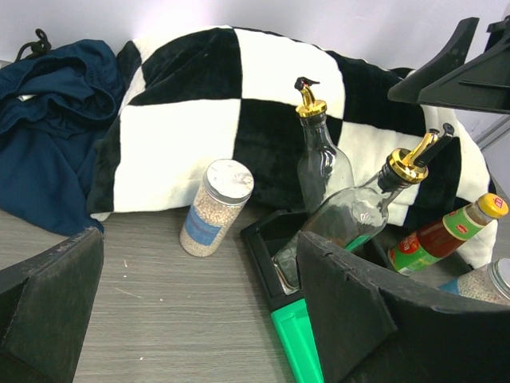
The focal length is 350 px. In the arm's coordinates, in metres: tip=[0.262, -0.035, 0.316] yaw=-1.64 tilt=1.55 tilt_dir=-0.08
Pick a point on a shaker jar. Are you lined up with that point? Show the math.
Shaker jar: pixel (225, 191)
Spot straight below the gripper: (129, 375)
Gap right in the image ~ 0.067 m
Gap up in the image ~ 0.158 m
Image right, in the arm's axes = (cos(yaw), sin(yaw)) = (cos(-1.64), sin(-1.64)) = (-0.069, -0.998)
Image up, in the arm's axes = (-sin(yaw), cos(yaw)) = (0.998, -0.069)
Move = gap right * image right + gap up * image up = 0.067 * (-0.069, -0.998) + 0.158 * (0.998, -0.069) = (0.153, -0.078) m
Target = tip + move = (0.262, -0.035) + (0.153, -0.078) = (0.415, -0.113) m
Length of the move = sqrt(0.153**2 + (-0.078)**2) = 0.172 m
Lined up (within 0.02 m)? 0.172 >= 0.02, so no
